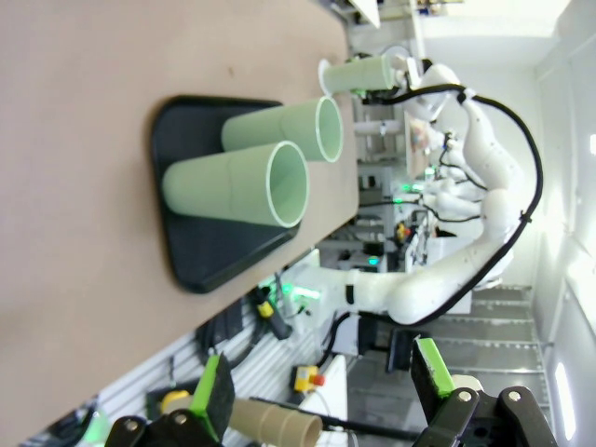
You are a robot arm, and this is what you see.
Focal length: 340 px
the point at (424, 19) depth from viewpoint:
2.965m
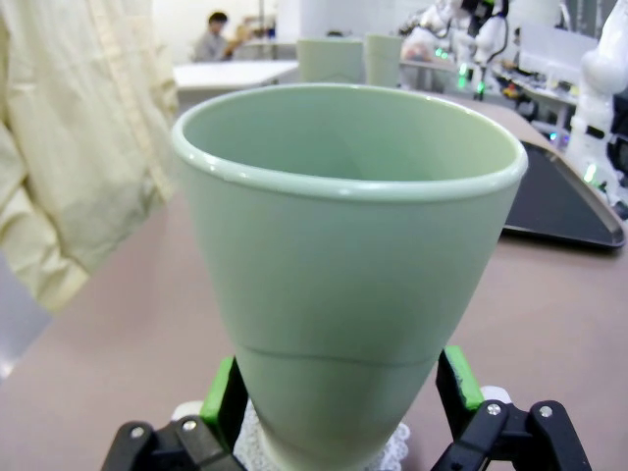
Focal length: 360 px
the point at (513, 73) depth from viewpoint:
2.257m
